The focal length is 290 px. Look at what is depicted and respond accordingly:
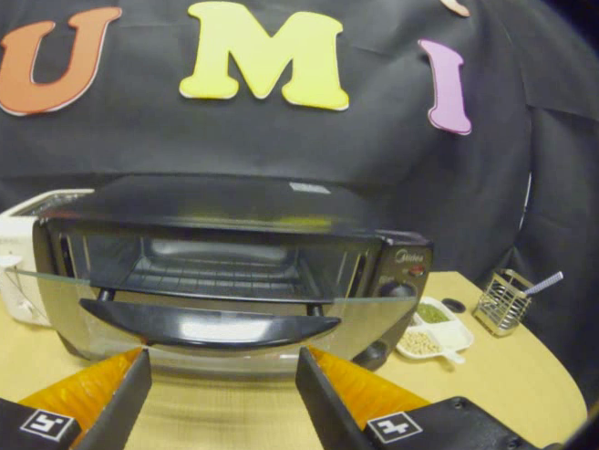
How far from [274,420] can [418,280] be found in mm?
200

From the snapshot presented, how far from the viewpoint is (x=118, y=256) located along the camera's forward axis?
0.306m

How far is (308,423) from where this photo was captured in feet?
0.739

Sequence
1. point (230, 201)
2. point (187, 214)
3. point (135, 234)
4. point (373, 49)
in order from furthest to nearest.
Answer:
1. point (373, 49)
2. point (230, 201)
3. point (187, 214)
4. point (135, 234)

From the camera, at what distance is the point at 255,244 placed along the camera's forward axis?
0.205m

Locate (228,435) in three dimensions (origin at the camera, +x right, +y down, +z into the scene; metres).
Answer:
(-0.050, 0.219, 0.194)

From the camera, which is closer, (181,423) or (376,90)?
(181,423)

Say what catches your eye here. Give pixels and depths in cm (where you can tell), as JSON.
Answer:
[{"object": "wire holder", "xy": [500, 301]}, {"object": "wire rack", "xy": [212, 277]}, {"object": "white appliance", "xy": [16, 258], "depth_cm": 20.6}, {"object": "black door handle", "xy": [208, 329]}, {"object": "white divided dish", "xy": [436, 329], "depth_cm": 38.5}]

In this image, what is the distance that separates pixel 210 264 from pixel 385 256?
0.284 meters

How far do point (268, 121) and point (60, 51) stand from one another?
499 mm

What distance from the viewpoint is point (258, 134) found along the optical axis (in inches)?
21.29

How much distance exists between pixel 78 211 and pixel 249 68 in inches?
18.86

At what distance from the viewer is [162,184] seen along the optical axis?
1.048 feet

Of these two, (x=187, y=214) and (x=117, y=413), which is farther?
(x=187, y=214)

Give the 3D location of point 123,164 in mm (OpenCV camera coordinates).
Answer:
(-324, -138, 472)

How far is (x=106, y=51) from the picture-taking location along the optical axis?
1.288 ft

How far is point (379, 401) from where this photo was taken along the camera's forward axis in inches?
3.57

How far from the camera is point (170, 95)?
0.471 m
